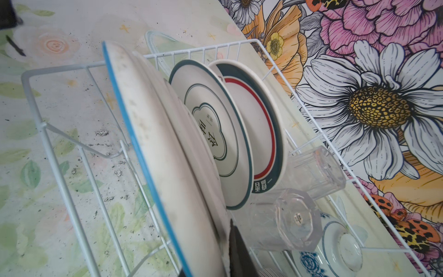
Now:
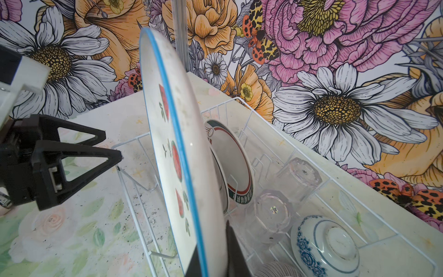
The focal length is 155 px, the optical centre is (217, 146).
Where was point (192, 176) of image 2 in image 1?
moved
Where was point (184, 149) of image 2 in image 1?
moved
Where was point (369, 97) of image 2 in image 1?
[430, 106]
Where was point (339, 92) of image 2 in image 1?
[396, 87]
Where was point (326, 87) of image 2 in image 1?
[384, 74]
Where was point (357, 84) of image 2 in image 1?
[426, 85]
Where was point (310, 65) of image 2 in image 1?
[380, 35]
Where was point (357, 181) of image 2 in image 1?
[355, 190]
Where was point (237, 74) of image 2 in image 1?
[273, 15]
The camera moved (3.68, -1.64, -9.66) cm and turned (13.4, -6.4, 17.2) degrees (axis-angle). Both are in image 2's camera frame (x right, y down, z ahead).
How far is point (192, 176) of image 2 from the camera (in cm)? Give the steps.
In image 1: it moved, so can't triangulate
Depth by eye: about 6.1 cm
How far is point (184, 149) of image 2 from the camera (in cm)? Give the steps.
In image 1: it moved, so can't triangulate
Depth by eye: about 6.1 cm
